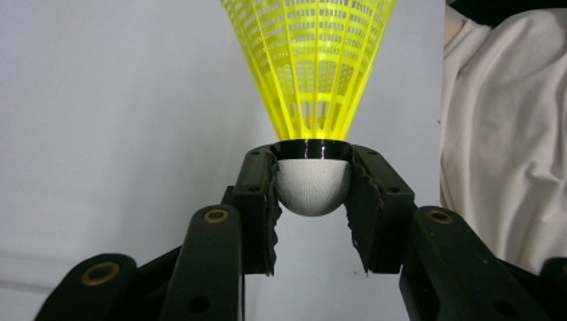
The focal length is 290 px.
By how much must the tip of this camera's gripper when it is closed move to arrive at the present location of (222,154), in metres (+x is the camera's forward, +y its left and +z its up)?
(0.126, 0.060, 0.013)

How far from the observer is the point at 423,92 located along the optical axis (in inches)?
10.58

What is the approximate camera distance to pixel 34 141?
0.228 meters

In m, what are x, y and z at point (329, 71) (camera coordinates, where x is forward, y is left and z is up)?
(0.088, -0.014, 0.027)

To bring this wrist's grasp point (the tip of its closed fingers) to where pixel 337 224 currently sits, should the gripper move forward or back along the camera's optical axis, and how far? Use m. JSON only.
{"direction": "forward", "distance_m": 0.124}

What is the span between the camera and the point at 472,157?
0.939 ft

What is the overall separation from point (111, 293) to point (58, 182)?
224 mm

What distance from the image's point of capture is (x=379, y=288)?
23.2 cm

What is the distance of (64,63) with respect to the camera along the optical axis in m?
0.244

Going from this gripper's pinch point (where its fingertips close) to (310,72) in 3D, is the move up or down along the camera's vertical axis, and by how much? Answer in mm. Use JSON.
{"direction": "up", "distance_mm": 34}

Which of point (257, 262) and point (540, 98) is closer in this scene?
point (257, 262)

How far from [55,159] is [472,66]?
1.337ft

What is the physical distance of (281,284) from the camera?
224 mm

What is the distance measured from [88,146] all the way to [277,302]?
194 millimetres

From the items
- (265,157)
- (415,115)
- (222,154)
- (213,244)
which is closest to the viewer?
(213,244)

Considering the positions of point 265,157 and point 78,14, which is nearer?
point 265,157

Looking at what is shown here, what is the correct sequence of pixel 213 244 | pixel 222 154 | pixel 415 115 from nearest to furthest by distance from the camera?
pixel 213 244 < pixel 222 154 < pixel 415 115

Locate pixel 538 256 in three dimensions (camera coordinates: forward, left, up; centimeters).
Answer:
(24.4, -21.5, -8.1)

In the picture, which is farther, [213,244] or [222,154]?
[222,154]

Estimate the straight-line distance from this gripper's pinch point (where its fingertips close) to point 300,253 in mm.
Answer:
134

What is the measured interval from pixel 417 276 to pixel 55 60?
306mm

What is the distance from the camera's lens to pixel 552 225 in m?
0.241

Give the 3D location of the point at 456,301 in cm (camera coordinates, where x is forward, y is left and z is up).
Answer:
(5.0, -3.0, -2.4)

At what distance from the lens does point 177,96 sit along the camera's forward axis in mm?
246

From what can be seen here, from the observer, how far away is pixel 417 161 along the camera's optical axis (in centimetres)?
25.5

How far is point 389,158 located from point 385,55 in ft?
0.325
